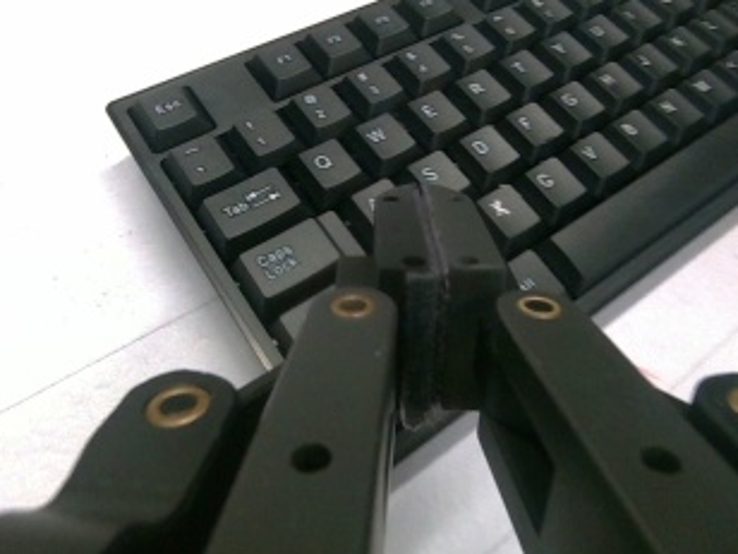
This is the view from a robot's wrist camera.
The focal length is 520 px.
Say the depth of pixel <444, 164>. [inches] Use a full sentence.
From the viewpoint of this photo, pixel <444, 164> is 5.7 inches away.

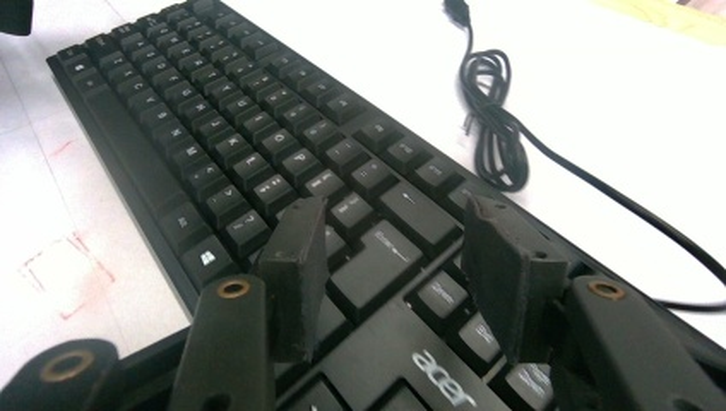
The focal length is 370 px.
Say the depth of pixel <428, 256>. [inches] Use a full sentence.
From the viewpoint of this photo, pixel <428, 256> is 5.7 inches away.

